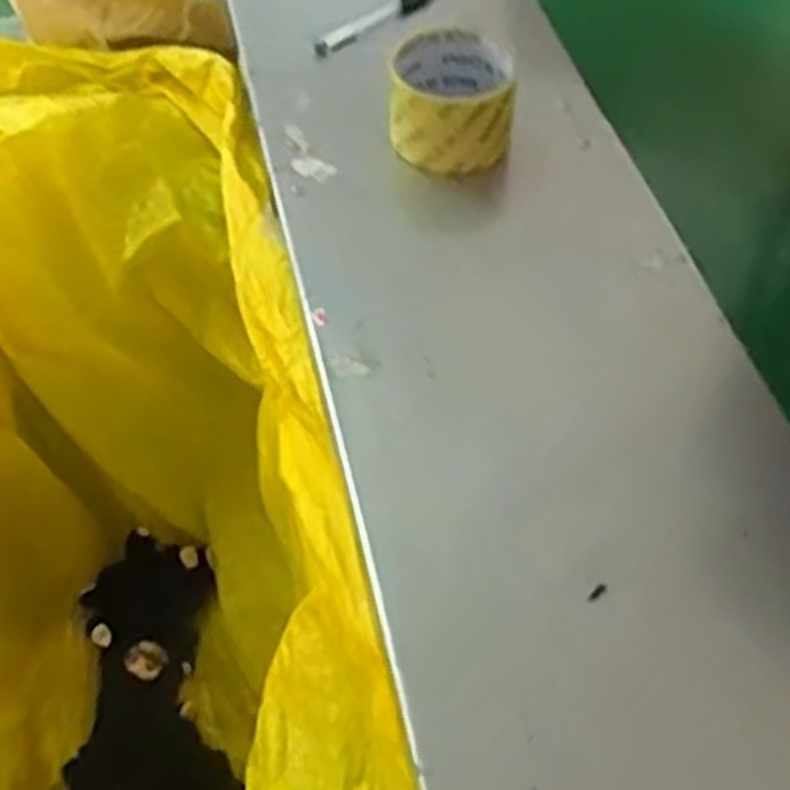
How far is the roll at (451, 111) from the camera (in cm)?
69.2
